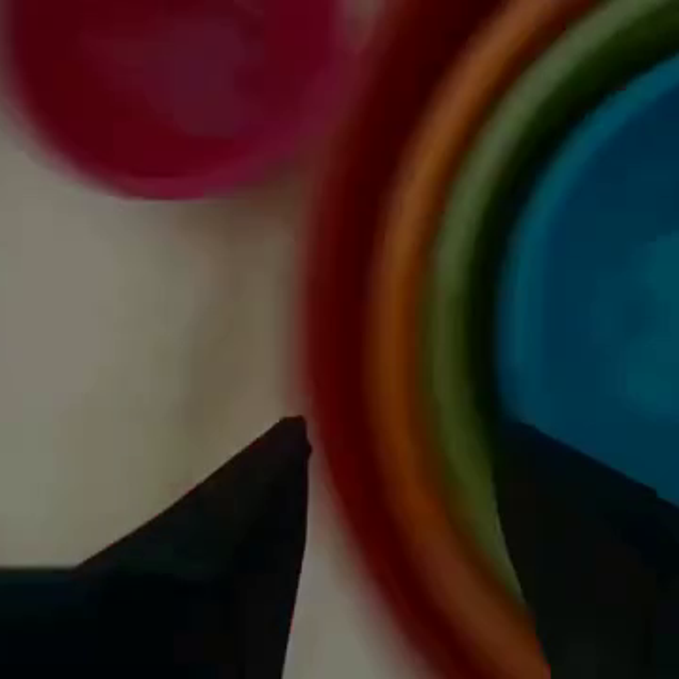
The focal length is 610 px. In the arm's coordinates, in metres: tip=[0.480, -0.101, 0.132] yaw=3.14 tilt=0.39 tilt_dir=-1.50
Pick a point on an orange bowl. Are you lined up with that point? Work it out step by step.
Orange bowl: pixel (478, 602)
Going straight down, the gripper lands at: (407, 433)
Gap right in the picture ≈ 0.016 m
Gap up in the picture ≈ -0.039 m
Picture right, in the arm's axes = (cos(yaw), sin(yaw)) = (cos(3.14), sin(3.14)) = (-1.000, 0.002)
Picture up, in the arm's axes = (-sin(yaw), cos(yaw)) = (-0.002, -1.000)
Move = gap right × picture right + gap up × picture up = 0.016 × (-1.000, 0.002) + (-0.039) × (-0.002, -1.000) = (-0.016, 0.039) m
Goal = tip + move = (0.480, -0.101) + (-0.016, 0.039) = (0.464, -0.062) m
Length of the move = √((-0.016)² + 0.039²) = 0.042 m
Lined up (within 0.02 m)? 0.042 ≥ 0.02, so no
